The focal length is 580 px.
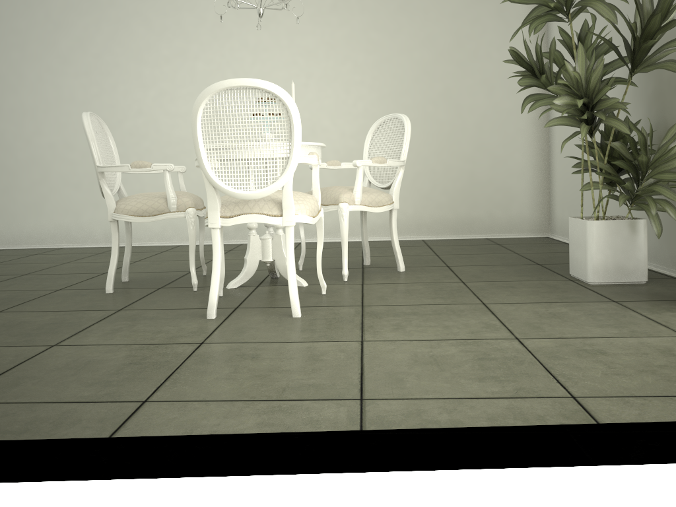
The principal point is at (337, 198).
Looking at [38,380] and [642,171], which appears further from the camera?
[642,171]

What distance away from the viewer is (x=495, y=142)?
18.7ft

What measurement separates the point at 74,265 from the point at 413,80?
137 inches

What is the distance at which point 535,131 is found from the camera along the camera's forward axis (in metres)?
5.68

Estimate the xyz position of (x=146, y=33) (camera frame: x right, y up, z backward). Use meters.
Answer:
(-1.92, 1.64, -5.82)

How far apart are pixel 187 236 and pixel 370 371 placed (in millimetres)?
4326

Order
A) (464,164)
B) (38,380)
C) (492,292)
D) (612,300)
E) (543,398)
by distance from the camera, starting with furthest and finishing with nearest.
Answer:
(464,164) → (492,292) → (612,300) → (38,380) → (543,398)

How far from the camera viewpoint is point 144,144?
19.2ft

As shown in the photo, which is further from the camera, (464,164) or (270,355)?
(464,164)

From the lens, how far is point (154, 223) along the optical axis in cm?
588

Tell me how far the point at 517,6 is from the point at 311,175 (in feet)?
8.50

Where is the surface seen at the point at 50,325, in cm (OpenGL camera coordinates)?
(-129, -57, -261)

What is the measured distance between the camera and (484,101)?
5.70m

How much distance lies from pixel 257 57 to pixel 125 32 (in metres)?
1.35

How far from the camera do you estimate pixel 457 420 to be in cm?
147

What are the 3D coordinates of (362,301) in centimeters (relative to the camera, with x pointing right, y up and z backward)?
(12, -52, -293)

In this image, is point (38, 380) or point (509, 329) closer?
point (38, 380)

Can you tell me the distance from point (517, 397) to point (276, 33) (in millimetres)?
4818

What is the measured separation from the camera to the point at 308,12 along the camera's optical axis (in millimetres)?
5740

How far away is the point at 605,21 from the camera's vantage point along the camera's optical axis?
431cm

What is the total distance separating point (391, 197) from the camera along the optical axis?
149 inches

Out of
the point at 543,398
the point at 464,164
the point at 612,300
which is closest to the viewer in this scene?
the point at 543,398

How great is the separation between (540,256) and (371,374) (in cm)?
289
